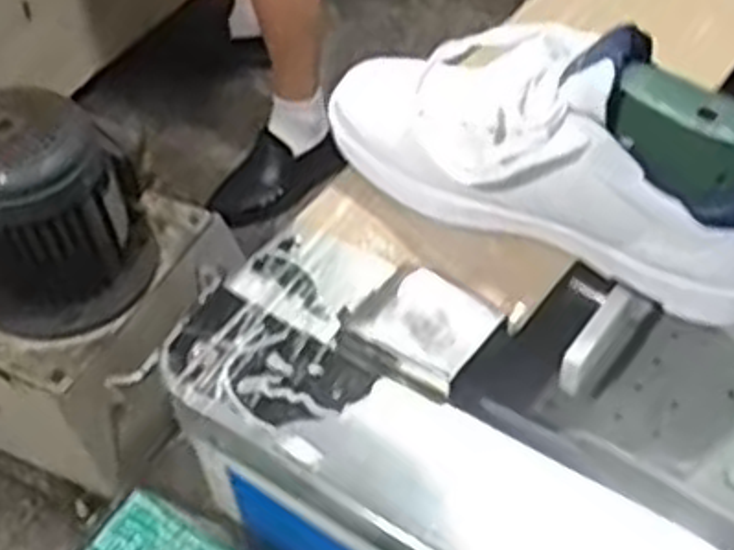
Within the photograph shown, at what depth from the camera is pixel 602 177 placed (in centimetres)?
56.1

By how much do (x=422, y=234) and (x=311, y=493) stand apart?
0.170 metres

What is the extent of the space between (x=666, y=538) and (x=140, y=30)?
5.234 ft

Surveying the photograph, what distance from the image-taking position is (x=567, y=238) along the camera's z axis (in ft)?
1.971

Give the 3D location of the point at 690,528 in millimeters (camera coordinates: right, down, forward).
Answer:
(159, 125, 518)

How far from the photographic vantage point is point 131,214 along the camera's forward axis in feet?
4.298

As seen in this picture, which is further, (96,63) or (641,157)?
(96,63)

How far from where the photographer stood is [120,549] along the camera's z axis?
0.620 m

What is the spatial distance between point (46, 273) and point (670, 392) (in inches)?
33.66

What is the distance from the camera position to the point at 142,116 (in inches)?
76.51

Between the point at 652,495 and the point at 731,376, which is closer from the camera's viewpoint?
the point at 652,495

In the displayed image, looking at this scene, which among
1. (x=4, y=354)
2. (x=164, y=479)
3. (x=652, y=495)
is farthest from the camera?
(x=164, y=479)

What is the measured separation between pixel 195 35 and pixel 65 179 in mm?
784

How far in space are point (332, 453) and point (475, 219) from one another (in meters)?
0.165

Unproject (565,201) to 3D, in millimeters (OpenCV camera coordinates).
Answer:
(107, -40, 582)

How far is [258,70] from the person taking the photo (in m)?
1.894

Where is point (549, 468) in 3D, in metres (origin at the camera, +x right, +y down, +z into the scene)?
(0.093, 0.099, 0.548)

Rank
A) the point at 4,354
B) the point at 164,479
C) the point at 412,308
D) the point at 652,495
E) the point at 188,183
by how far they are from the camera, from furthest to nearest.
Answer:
1. the point at 188,183
2. the point at 164,479
3. the point at 4,354
4. the point at 412,308
5. the point at 652,495

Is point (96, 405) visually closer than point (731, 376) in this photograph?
No

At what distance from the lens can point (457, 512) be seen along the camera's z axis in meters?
0.552

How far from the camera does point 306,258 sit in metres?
0.650

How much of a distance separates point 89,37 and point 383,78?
1307 mm

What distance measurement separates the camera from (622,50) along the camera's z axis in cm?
54.7
